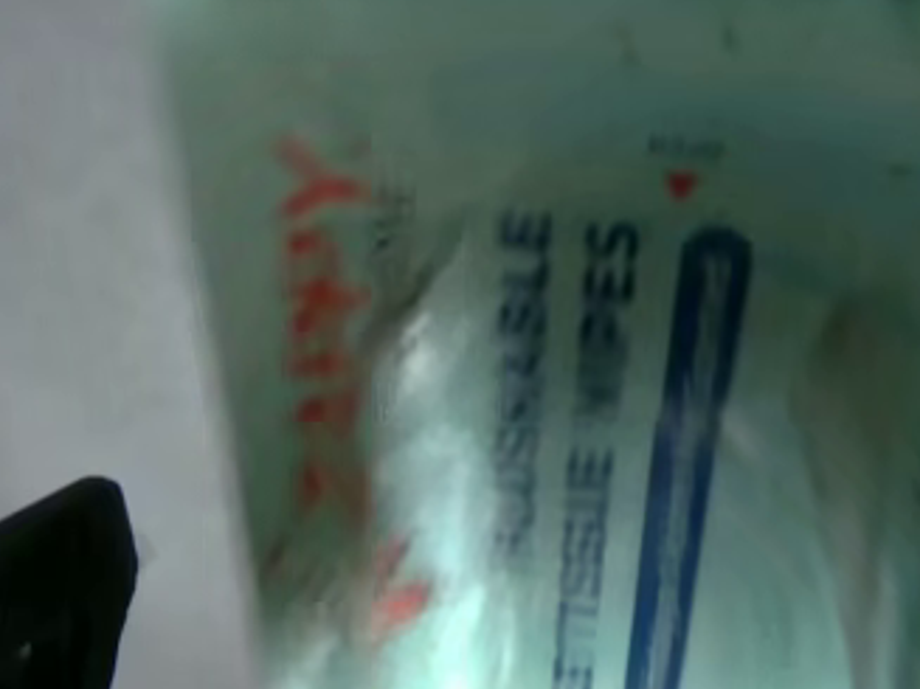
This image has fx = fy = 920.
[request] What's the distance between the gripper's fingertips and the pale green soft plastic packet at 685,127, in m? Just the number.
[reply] 0.052
